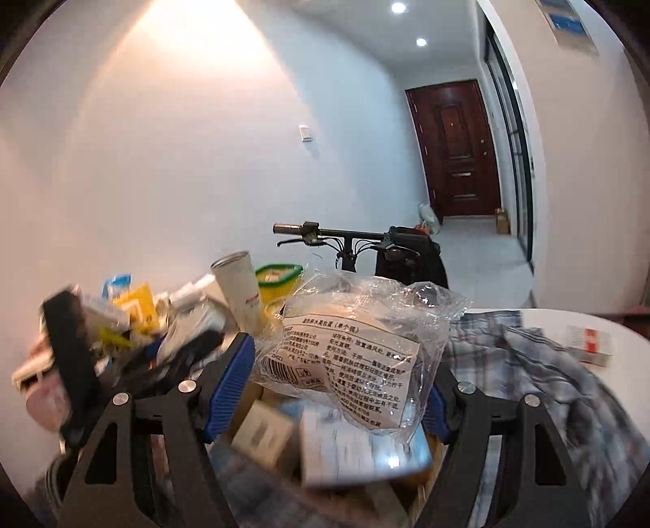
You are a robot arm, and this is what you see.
Which is farther out, point (499, 168) or point (379, 157)?

point (499, 168)

Which is farther out, point (365, 253) or point (413, 219)?

point (413, 219)

Any idea how far point (402, 109) is from point (460, 94) (metres)? Leave out the unit.

1.04

Estimate the camera's range to point (455, 120). (Unit: metres) Leave out the unit.

2.87

